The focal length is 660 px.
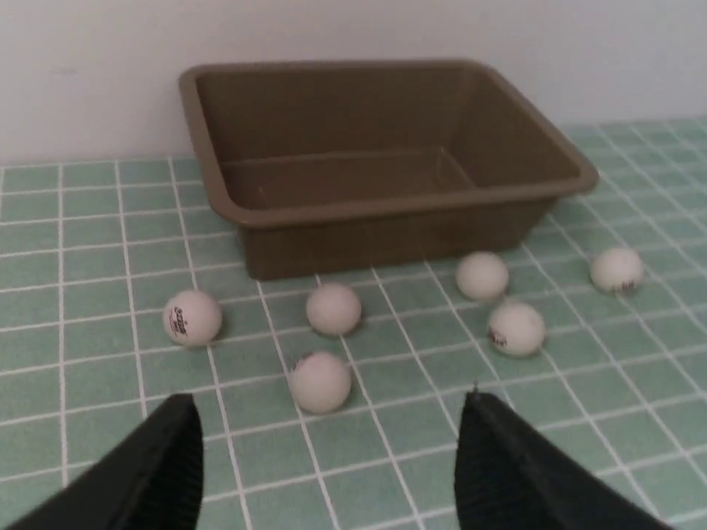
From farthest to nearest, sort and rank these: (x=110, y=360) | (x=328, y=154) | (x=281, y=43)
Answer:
(x=328, y=154) → (x=281, y=43) → (x=110, y=360)

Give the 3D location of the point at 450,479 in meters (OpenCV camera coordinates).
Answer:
(0.059, 0.132, 0.410)

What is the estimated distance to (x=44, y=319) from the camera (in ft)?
1.502

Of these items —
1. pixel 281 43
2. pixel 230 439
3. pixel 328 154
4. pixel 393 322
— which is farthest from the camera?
pixel 328 154

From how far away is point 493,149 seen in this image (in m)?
0.629

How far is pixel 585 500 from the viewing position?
0.271 ft

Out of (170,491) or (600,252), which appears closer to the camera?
(170,491)

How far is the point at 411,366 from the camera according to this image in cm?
47.2

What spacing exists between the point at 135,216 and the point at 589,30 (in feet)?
1.599

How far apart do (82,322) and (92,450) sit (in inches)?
4.14

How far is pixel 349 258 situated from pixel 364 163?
0.547 feet

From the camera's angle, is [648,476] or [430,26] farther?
[430,26]

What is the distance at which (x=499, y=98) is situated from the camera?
625 millimetres

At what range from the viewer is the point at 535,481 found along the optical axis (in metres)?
0.087

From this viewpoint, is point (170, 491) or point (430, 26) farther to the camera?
point (430, 26)

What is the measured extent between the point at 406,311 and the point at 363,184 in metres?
0.166

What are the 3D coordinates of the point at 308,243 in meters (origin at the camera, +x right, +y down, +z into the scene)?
(-0.033, -0.016, 0.482)

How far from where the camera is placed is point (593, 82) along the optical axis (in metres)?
0.749

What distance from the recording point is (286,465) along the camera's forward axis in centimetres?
40.1

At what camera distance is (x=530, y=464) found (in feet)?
0.298

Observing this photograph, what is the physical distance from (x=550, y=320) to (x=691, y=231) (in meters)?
0.216

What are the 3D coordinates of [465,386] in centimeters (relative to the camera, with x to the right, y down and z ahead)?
(7.8, 8.5, 46.5)

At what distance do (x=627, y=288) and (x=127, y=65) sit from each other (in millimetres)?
453
